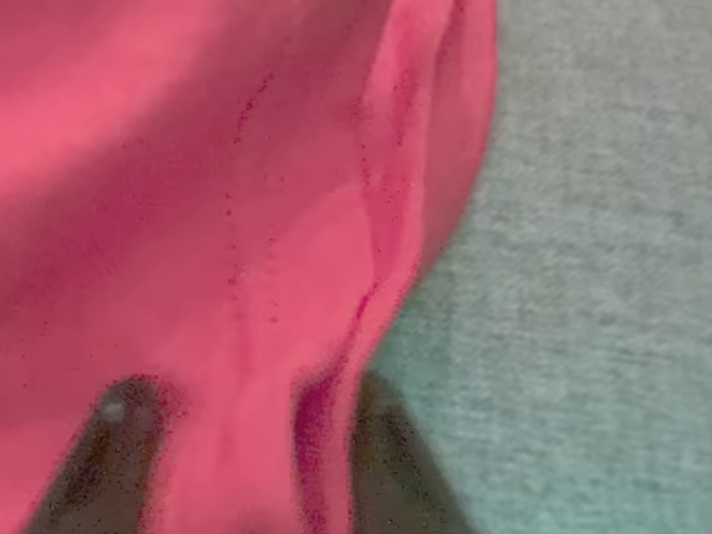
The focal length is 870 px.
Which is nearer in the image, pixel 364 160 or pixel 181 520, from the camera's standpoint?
pixel 181 520

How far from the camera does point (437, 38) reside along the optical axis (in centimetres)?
12.7

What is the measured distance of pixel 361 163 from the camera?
11.7cm

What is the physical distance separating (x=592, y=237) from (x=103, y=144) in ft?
0.207

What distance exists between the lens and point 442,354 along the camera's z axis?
10.6 centimetres

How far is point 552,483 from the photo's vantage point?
9.9 cm

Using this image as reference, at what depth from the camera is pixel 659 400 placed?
0.107 m

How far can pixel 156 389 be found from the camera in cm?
9.9

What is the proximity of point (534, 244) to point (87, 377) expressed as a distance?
0.059 meters

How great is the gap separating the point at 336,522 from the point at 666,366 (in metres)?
0.047

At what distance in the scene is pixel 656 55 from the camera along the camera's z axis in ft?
0.454

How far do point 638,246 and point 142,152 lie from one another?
0.210ft

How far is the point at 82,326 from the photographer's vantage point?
103 mm

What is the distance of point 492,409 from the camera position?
0.103 meters

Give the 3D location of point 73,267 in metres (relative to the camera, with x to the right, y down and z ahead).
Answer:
(-0.034, 0.000, 0.103)

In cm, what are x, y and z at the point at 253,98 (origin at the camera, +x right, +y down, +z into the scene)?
(-1.3, -2.1, 11.1)

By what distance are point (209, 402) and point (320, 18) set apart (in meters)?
0.051

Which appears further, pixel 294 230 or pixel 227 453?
pixel 294 230

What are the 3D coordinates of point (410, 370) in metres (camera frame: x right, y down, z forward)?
(0.006, 0.012, 0.104)

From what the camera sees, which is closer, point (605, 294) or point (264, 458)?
point (264, 458)

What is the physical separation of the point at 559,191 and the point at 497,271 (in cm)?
1.6
